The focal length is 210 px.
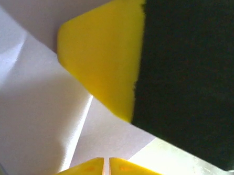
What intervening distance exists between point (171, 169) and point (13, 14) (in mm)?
155

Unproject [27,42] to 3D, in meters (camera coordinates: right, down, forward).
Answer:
(-0.032, -0.016, 0.073)

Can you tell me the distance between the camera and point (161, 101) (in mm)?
55

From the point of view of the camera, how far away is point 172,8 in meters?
0.049

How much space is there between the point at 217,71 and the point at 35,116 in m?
0.067

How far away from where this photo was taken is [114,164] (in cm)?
8.1

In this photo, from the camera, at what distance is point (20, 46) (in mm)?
72

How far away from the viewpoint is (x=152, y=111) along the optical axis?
5.7 cm

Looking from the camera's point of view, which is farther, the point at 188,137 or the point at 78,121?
the point at 78,121

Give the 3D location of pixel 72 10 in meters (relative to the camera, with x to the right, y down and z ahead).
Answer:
(-0.018, -0.030, 0.081)

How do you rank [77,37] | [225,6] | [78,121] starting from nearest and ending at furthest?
[225,6]
[77,37]
[78,121]

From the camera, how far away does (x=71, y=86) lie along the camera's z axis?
8.9 centimetres

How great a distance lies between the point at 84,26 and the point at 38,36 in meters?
0.021

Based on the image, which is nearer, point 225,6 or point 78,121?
point 225,6

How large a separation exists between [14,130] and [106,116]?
45mm

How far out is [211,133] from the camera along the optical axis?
0.054m

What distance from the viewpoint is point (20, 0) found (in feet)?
0.223
